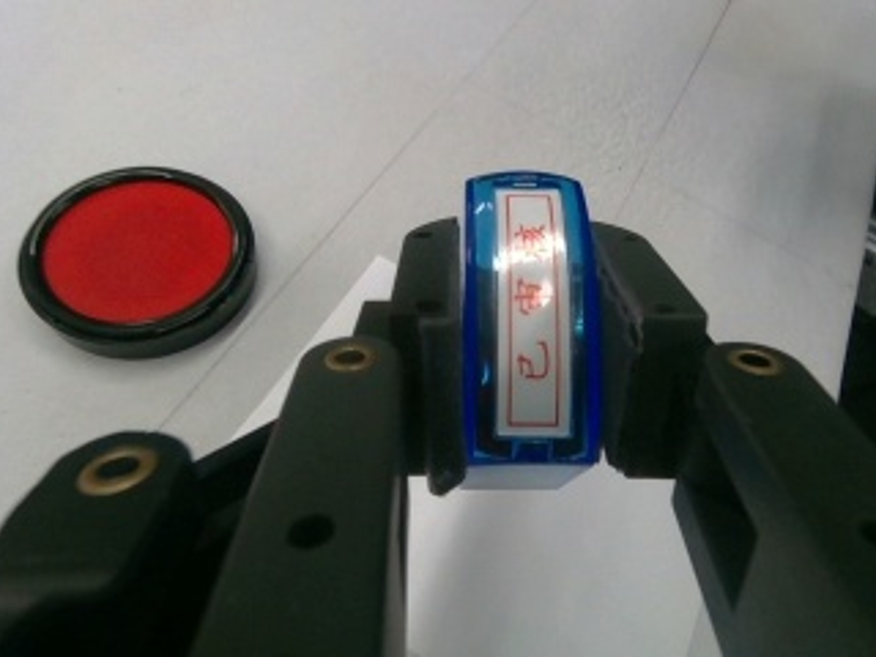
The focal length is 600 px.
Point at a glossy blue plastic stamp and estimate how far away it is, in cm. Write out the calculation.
Pixel: (529, 255)
Opposite edges: (531, 173), (531, 485)
Size in the image = 485 − 173 = 312 px
Physical size ≈ 5.5 cm
Depth = focal length × physical size / size in the image = 600 × 5.5 / 312 = 10.6 cm
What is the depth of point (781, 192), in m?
0.28
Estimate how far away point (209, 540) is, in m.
0.06
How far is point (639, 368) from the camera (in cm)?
8.4
